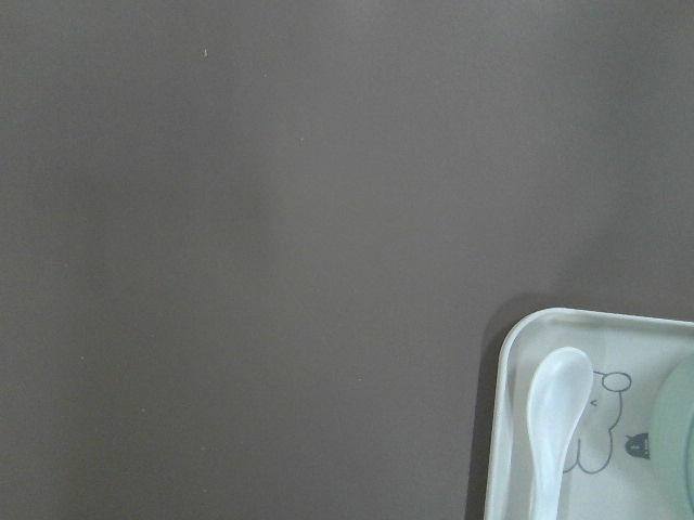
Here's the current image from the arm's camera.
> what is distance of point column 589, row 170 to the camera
Around 31.3 centimeters.
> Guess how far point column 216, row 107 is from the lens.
Point column 216, row 107 sits about 28.9 centimeters away.
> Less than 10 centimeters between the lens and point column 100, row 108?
no
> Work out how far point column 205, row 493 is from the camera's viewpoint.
The depth is 28.3 centimeters.
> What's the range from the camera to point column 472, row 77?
Somewhere near 30.6 centimeters.
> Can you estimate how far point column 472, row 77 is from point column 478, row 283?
Best guess: 12.5 centimeters.
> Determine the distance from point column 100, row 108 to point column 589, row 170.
That's roughly 29.2 centimeters.
